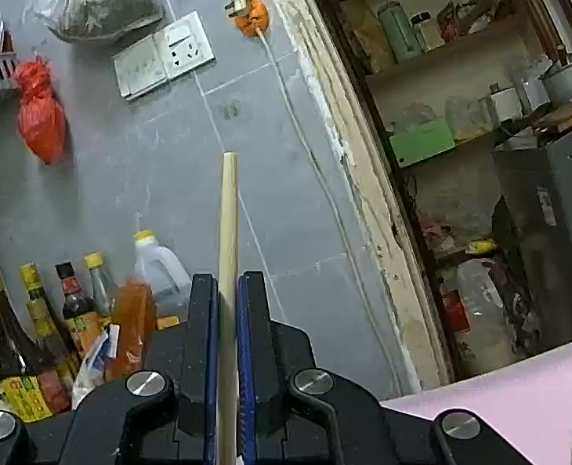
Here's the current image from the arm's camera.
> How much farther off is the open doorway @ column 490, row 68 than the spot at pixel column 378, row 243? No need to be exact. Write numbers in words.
forty-four inches
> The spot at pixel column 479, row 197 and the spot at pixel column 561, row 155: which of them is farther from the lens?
the spot at pixel column 479, row 197
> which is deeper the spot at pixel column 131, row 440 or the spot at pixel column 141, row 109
the spot at pixel column 141, row 109
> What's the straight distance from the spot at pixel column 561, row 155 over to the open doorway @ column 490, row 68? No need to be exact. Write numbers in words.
forty-two inches
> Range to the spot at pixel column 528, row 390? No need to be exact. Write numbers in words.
fourteen inches
